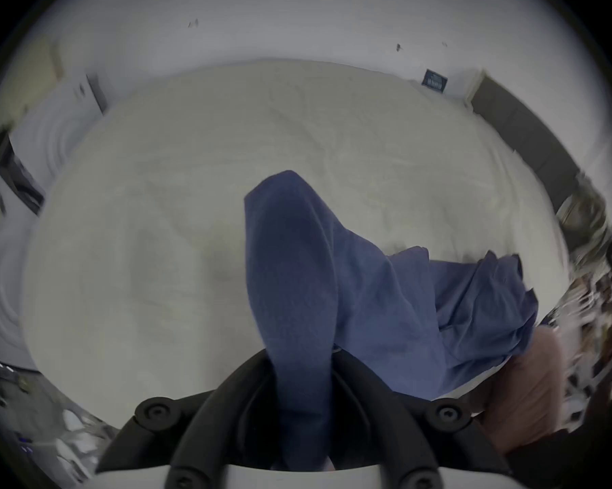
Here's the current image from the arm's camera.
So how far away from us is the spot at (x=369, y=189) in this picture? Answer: approximately 26.3 cm
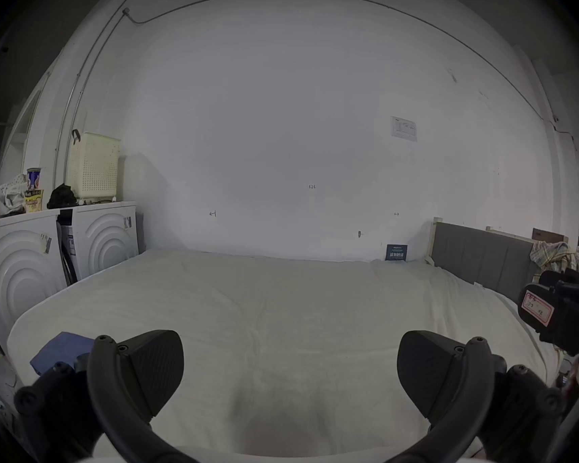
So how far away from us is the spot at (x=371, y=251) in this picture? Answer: approximately 125.3 cm
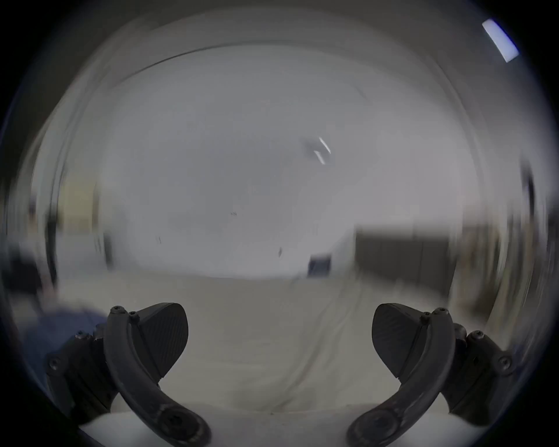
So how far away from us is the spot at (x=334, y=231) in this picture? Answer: approximately 124.8 cm
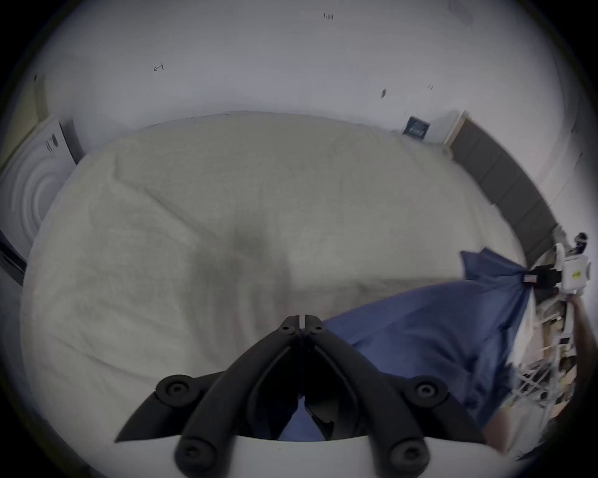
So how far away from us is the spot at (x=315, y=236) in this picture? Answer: approximately 26.5 cm
